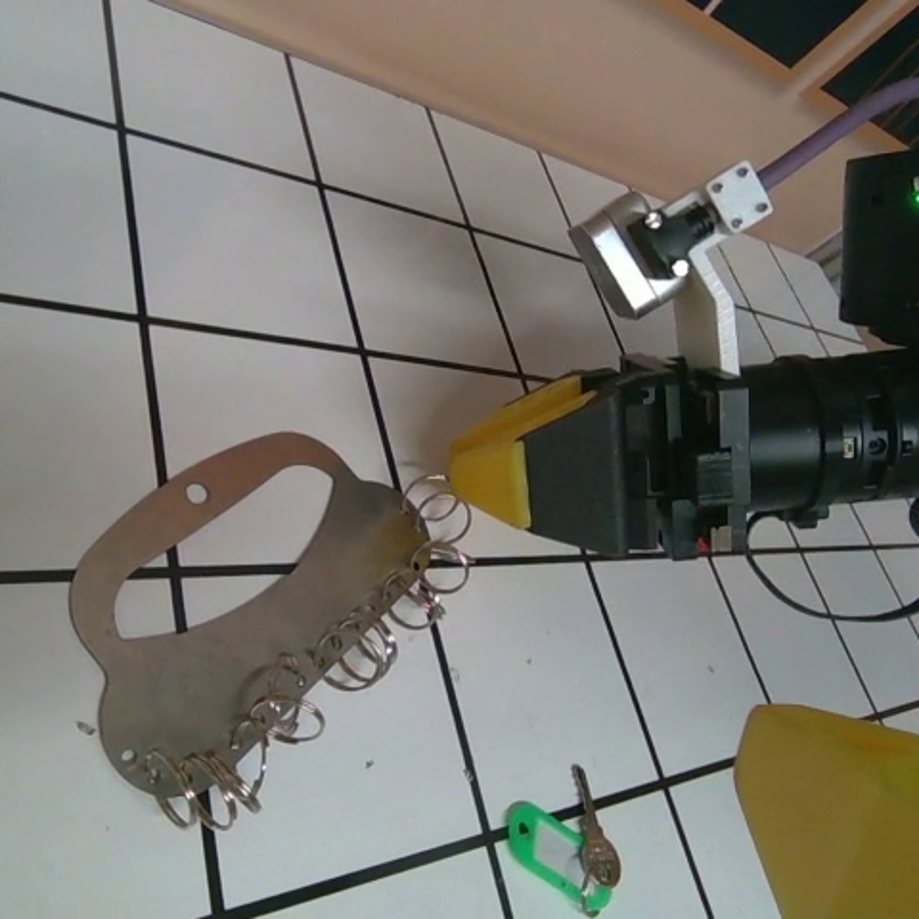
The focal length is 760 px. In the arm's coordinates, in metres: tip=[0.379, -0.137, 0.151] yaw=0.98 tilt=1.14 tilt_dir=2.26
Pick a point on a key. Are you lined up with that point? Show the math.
Key: at (600, 860)
Where the gripper would land if lowered vertically: (74, 856)
Error right in the picture ≈ 0.188 m
Error up in the picture ≈ 0.008 m
Picture right, in the arm's axes = (cos(yaw), sin(yaw)) = (cos(0.98), sin(0.98)) = (0.557, 0.830)
Picture up, in the arm's axes = (-sin(yaw), cos(yaw)) = (-0.830, 0.557)
Move = error right * picture right + error up * picture up = 0.188 * (0.557, 0.830) + 0.008 * (-0.830, 0.557) = (0.098, 0.160) m
Target = tip + move = (0.379, -0.137) + (0.098, 0.160) = (0.477, 0.023) m
Distance to move = sqrt(0.098^2 + 0.160^2) = 0.188 m
Lined up (within 0.02 m)? 0.188 >= 0.02, so no
